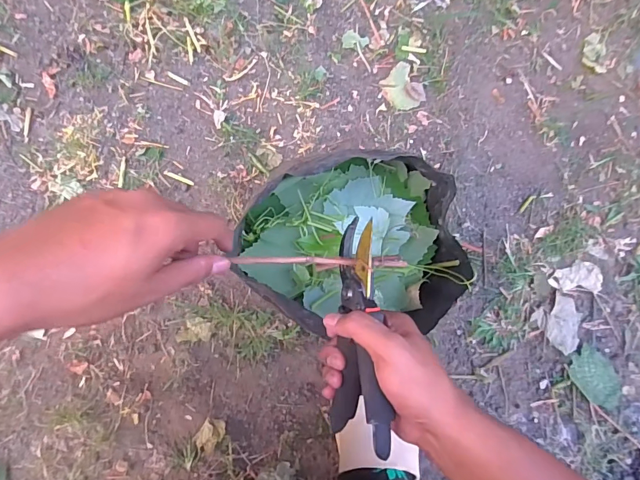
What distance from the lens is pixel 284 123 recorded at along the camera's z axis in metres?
0.66

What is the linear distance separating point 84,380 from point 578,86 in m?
0.91

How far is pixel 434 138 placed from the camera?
67.1 centimetres

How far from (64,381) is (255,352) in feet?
0.89

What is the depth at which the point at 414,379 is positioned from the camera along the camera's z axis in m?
0.31

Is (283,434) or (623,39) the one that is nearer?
(283,434)

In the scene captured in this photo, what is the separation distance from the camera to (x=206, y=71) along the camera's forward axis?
66.2 cm

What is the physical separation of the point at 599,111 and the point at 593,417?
496mm

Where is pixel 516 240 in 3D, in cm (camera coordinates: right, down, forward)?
(30.6, 0.1, 64.9)

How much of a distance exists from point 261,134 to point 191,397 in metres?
0.41

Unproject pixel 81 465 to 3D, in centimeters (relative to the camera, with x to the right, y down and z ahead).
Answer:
(-32.9, 31.2, 57.5)

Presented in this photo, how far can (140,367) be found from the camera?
601 millimetres

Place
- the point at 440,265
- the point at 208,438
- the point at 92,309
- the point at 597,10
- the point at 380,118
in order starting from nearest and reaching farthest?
the point at 92,309 → the point at 440,265 → the point at 208,438 → the point at 380,118 → the point at 597,10

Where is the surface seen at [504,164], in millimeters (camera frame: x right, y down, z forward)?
(299, -123, 676)

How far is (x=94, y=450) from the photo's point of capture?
1.893ft

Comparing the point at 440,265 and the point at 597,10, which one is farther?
the point at 597,10

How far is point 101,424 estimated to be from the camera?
581 mm

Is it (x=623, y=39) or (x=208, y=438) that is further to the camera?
(x=623, y=39)

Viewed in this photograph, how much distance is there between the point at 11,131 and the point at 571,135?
88.6cm

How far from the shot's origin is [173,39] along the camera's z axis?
0.66m

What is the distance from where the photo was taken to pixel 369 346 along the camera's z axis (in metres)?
0.33

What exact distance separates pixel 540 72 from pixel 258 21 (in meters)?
0.48

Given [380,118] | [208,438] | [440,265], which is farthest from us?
[380,118]
